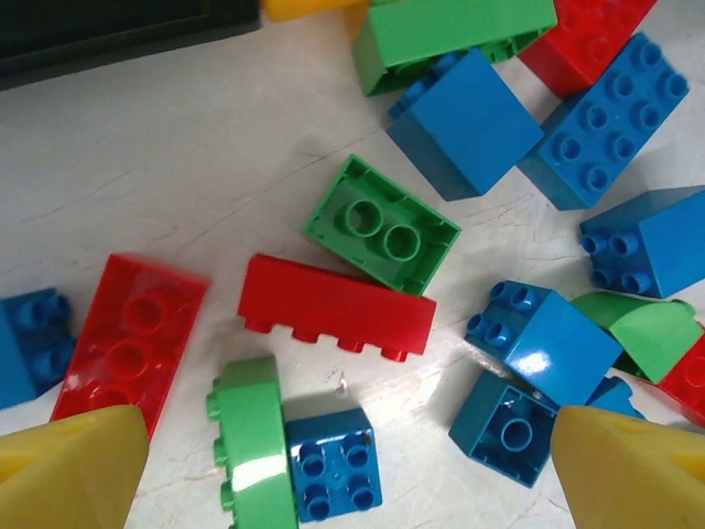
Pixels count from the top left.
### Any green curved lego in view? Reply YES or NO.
YES.

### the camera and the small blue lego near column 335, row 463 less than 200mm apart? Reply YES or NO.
YES.

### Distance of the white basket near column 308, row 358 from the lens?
No white basket in view.

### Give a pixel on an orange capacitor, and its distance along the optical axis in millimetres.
Can't see any orange capacitor.

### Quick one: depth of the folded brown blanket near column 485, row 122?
No folded brown blanket visible.

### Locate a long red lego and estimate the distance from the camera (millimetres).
column 335, row 309, 139mm

